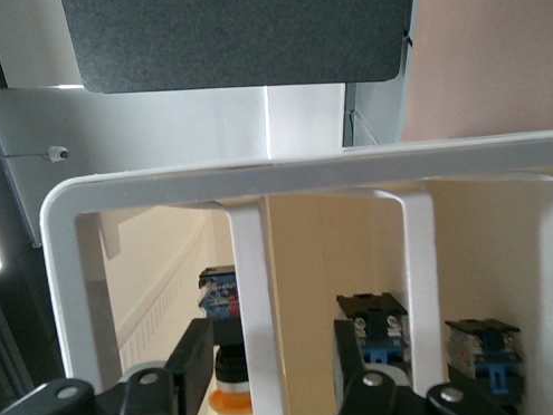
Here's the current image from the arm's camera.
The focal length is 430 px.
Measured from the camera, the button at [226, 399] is 237 millimetres away.
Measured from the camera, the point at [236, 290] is 234 millimetres away.
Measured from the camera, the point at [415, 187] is 169 millimetres away.
